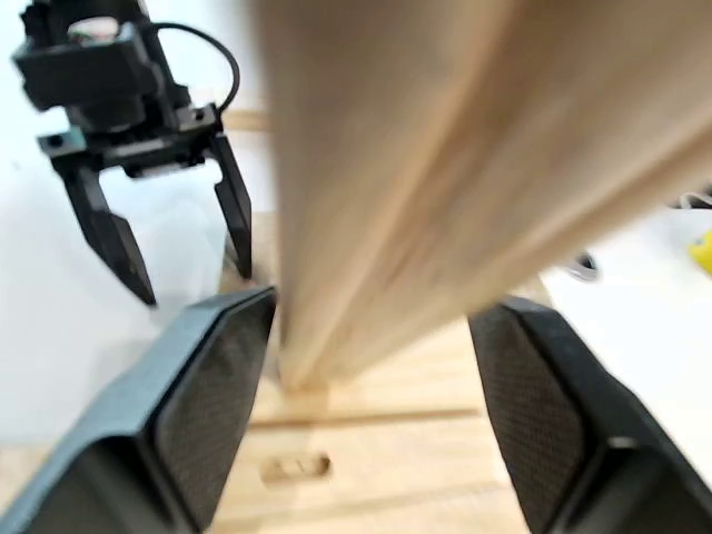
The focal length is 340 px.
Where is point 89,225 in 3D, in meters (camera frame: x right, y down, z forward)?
(-0.135, -0.030, 0.168)

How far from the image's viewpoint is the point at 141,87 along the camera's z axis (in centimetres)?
13.7

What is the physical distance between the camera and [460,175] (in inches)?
2.24

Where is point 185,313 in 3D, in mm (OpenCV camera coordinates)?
(-37, 6, 71)

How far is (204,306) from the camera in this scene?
7.4cm

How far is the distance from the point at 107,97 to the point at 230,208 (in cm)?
7.4

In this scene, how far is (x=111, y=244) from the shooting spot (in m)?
0.171

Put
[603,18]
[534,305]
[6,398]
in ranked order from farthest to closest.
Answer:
1. [6,398]
2. [534,305]
3. [603,18]

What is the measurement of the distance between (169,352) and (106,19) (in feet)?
0.575

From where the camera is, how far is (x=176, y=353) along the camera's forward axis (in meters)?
0.061

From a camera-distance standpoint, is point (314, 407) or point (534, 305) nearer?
point (534, 305)

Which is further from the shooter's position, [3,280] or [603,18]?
[3,280]

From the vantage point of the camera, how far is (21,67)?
0.119 metres

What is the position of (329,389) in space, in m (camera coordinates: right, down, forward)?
(-0.017, 0.058, 0.188)

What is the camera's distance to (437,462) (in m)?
0.178

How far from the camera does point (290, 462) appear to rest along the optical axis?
16.5 cm

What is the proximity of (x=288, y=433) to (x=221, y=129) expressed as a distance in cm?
17.7

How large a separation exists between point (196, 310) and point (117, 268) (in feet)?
0.446

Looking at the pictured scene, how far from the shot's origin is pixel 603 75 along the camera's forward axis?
47 mm

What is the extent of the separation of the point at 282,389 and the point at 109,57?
162 millimetres

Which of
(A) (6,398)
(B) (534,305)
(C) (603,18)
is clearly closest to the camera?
(C) (603,18)
